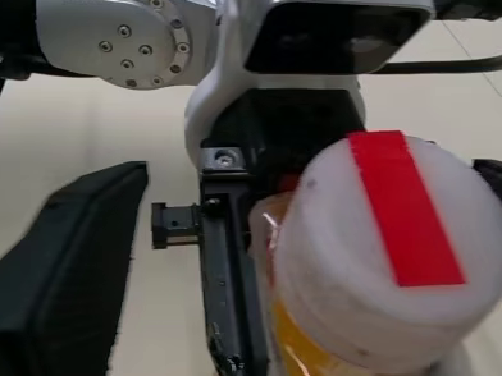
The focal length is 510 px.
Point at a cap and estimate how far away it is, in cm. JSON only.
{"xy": [388, 251], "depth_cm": 7.4}
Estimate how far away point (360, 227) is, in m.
0.077
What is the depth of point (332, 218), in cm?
7.8
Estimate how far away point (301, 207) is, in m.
0.082
